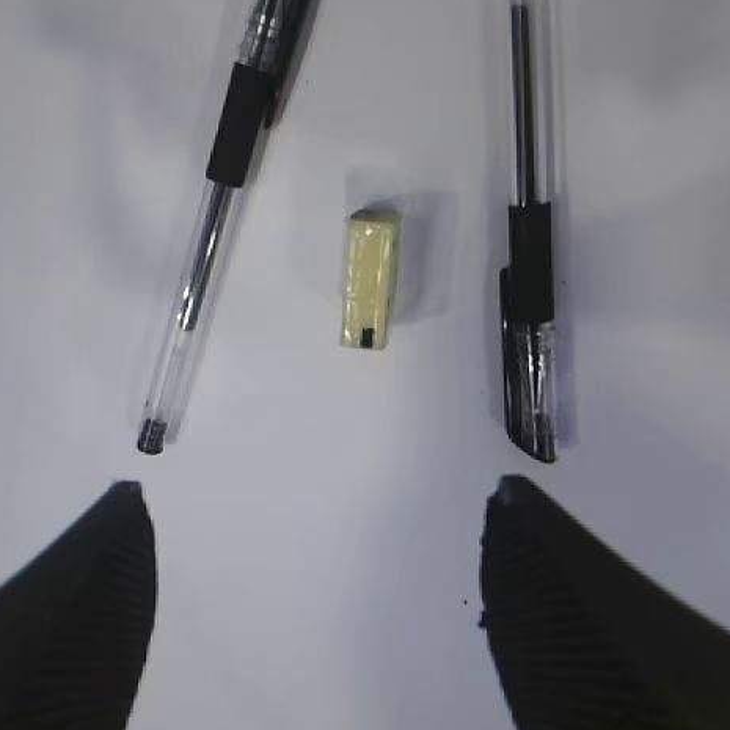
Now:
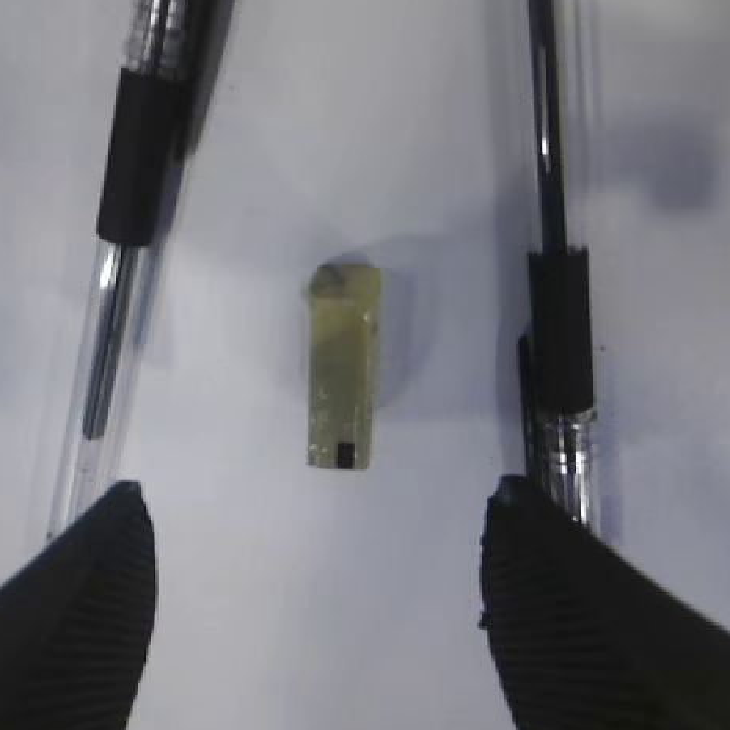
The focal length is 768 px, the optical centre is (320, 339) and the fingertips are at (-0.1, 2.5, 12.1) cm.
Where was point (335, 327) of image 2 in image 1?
[365, 243]
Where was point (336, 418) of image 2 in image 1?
[362, 311]
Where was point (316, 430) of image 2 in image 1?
[347, 320]
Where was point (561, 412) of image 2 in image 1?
[529, 323]
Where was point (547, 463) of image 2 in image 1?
[518, 365]
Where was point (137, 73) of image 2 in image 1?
[245, 65]
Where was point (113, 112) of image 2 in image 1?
[226, 91]
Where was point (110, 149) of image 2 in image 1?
[221, 117]
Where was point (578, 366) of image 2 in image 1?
[543, 288]
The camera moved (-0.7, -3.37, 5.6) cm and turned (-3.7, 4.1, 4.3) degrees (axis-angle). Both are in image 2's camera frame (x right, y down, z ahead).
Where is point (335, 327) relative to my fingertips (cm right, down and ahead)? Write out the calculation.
Same point in image 1: (365, 243)
Lens distortion: small
Corrected for the turn = (365, 243) rotated by (3.7, -4.1, -4.3) degrees = (301, 191)
Parallax in y = 191 − 327 = -136 px
Pixels from centre = 191 − 339 = -148 px
Depth = (focal length × move down − pixels from centre × move ahead) / parallax = (768 × (-3.37) − (-148) × 5.6) / (-136) = (-2588.16 − (-828.8)) / (-136) = -1759.36 / (-136) = 12.9 cm
Right of the camera = (x − centre x) × depth / focal length = (335 − 320) × 12.9 / 768 = 0.3 cm
Down from the camera = (y − centre y) × depth / focal length = (327 − 339) × 12.9 / 768 = -0.2 cm
Offset = (right, down, depth) − fingertips = (0.3, -0.2, 12.9) − (-0.1, 2.5, 12.1) = (0.4, -2.7, 0.8) cm
Would the fingertips close on that exact spot? no
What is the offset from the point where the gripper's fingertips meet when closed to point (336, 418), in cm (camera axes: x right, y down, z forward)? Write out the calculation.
Same point in image 1: (362, 311)
Lens distortion: small
Corrected for the turn = (362, 311) rotated by (3.7, -4.1, -4.3) degrees = (303, 260)
Parallax in y = 260 − 418 = -158 px
Pixels from centre = 260 − 339 = -79 px
Depth = (focal length × move down − pixels from centre × move ahead) / parallax = (768 × (-3.37) − (-79) × 5.6) / (-158) = (-2588.16 − (-442.4)) / (-158) = -2145.76 / (-158) = 13.6 cm
Right of the camera = (x − centre x) × depth / focal length = (336 − 320) × 13.6 / 768 = 0.3 cm
Down from the camera = (y − centre y) × depth / focal length = (418 − 339) × 13.6 / 768 = 1.4 cm
Offset = (right, down, depth) − fingertips = (0.3, 1.4, 13.6) − (-0.1, 2.5, 12.1) = (0.4, -1.1, 1.5) cm
Would the fingertips close on that exact spot? no
